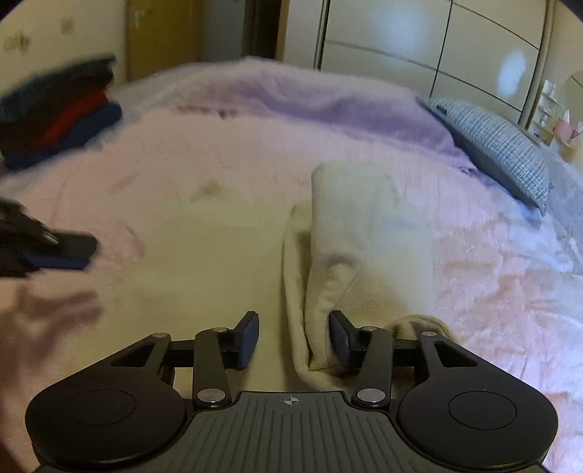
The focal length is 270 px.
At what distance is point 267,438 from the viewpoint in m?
0.04

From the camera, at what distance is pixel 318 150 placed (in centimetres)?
50.1

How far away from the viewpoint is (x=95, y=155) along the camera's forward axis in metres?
0.43

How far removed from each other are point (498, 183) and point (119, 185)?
772mm

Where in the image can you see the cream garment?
(346, 237)

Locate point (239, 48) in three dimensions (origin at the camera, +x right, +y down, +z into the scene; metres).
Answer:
(-0.552, -2.257, 2.373)

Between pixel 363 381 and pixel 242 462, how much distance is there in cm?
3.8

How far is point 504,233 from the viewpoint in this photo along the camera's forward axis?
393mm

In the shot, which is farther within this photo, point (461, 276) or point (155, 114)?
point (155, 114)

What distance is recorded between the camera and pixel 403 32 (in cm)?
129.7

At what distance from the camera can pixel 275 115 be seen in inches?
22.90

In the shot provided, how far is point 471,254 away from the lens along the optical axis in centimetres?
32.6

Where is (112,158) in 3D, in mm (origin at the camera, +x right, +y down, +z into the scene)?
(-345, -182, 425)

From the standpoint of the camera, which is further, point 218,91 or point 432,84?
point 432,84

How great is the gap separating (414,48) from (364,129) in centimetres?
154.1

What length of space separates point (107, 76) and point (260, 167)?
0.44 m

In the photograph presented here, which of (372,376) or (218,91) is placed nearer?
(372,376)

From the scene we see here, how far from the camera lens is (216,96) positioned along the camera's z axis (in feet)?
1.89
